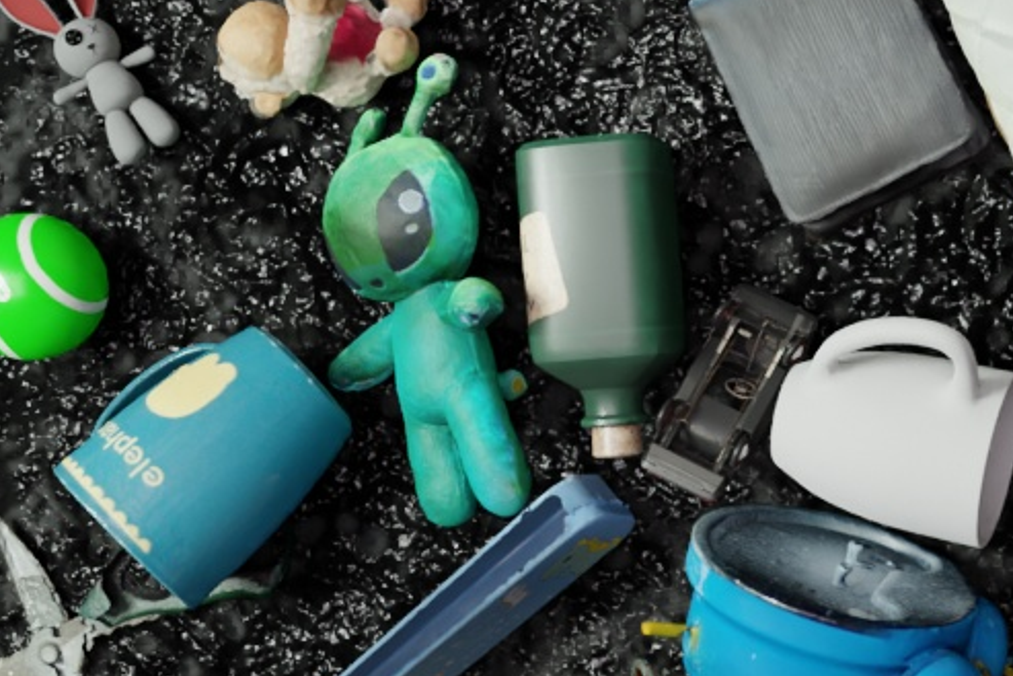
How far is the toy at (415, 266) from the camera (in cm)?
80.1
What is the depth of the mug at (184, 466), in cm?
81.5
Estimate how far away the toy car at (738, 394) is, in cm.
78.5
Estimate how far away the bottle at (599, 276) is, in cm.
78.7
